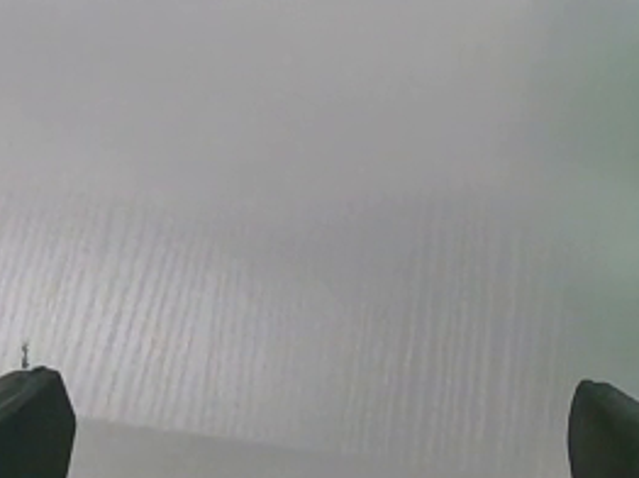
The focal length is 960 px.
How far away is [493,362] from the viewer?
333mm

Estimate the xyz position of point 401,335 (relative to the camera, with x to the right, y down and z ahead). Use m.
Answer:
(0.028, 0.033, 0.327)

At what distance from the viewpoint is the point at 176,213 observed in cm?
32.0

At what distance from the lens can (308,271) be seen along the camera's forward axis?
1.067ft

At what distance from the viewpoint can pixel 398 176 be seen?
0.340 meters

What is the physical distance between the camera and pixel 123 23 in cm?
33.1

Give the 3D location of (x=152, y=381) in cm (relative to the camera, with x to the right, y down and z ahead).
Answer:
(-5.3, 4.6, 30.6)

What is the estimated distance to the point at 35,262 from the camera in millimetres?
306

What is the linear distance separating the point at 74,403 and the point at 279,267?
0.262 feet

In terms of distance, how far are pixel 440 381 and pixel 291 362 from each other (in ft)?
0.172

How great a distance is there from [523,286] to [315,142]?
90mm

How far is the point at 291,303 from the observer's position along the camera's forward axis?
12.66 inches

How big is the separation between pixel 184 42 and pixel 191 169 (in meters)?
0.045

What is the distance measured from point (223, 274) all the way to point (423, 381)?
0.077 metres

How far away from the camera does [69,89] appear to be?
321mm

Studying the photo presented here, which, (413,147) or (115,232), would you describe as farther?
(413,147)

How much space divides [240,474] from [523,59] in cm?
18.5

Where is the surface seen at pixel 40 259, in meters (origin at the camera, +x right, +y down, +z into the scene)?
(-0.089, 0.007, 0.307)

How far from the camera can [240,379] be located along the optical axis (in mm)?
312
